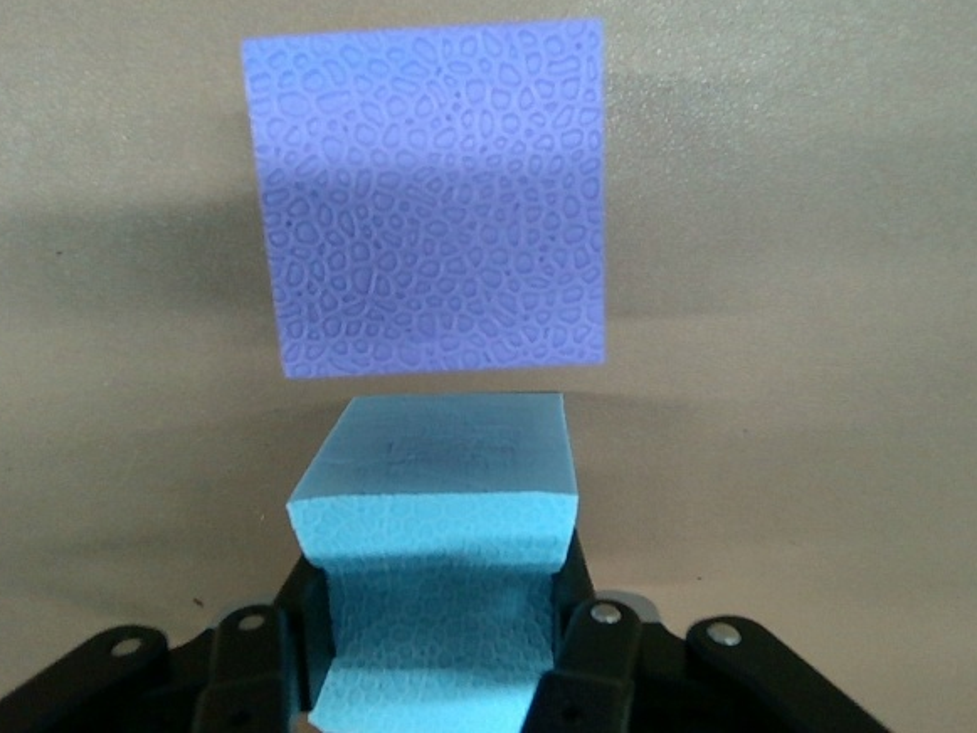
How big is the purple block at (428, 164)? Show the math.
Real size ≈ 9.0 cm
Edge pixels: (422, 30), (438, 370)
Size in the image = √((438 − 422)² + (370 − 30)²) = 340 px
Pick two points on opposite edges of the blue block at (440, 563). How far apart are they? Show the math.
Real size ≈ 5.1 cm
Edge pixels: (315, 563), (562, 563)
Size in the image = 562 − 315 = 247 px
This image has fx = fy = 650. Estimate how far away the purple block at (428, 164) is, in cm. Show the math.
Distance = focal length × real size ÷ size in the image = 650 × 9.0 ÷ 340 = 17.2 cm
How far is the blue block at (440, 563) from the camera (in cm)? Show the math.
Distance = focal length × real size ÷ size in the image = 650 × 5.1 ÷ 247 = 13.4 cm
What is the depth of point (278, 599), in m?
0.131
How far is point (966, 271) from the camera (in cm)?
17.5
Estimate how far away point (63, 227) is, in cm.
17.4
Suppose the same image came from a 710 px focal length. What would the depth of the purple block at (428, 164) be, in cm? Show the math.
Distance = focal length × real size ÷ size in the image = 710 × 9.0 ÷ 340 = 18.8 cm
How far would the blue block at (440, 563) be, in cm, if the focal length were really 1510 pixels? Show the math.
Distance = focal length × real size ÷ size in the image = 1510 × 5.1 ÷ 247 = 31.2 cm
